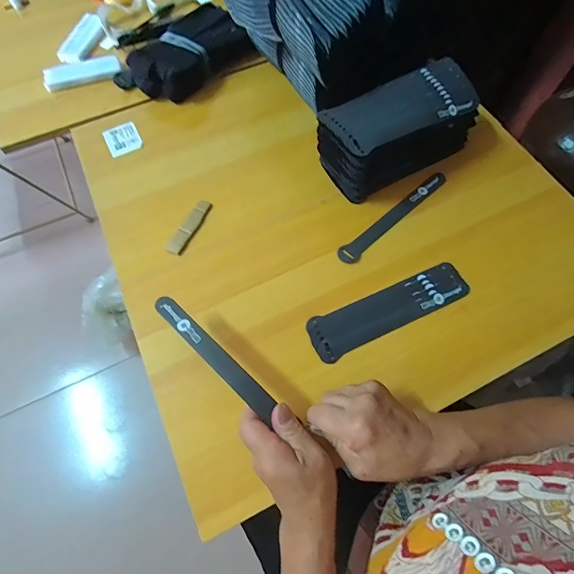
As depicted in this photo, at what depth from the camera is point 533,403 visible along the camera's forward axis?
333 millimetres

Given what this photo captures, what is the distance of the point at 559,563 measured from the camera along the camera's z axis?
0.639 feet

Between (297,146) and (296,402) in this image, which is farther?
(297,146)

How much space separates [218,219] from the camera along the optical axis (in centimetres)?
48.7

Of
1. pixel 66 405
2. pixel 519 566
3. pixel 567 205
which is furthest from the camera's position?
pixel 66 405

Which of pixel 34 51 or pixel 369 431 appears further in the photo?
pixel 34 51

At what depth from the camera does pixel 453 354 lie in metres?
0.419

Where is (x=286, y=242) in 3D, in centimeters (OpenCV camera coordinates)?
(-0.1, -6.0, 47.9)

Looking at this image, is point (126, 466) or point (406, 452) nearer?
point (406, 452)

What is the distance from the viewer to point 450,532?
24.1 cm

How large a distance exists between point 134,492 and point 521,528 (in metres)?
0.818

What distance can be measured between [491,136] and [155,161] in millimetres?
516

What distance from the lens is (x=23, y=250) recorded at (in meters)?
1.096

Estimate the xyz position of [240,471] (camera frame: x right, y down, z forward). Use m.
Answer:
(-0.048, 0.189, 0.365)

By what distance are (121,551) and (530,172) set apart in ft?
3.366

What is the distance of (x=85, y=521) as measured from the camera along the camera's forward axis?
2.495 ft

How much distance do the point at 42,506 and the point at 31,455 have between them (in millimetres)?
125

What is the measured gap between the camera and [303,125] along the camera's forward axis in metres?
0.533

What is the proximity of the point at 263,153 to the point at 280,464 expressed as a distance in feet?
1.391

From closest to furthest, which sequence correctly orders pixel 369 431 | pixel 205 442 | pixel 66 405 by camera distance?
pixel 369 431 → pixel 205 442 → pixel 66 405

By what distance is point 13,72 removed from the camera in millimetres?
624

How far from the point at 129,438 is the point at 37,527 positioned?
22.9 cm

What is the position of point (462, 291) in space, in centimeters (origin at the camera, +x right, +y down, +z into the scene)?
(21.2, 0.5, 42.9)
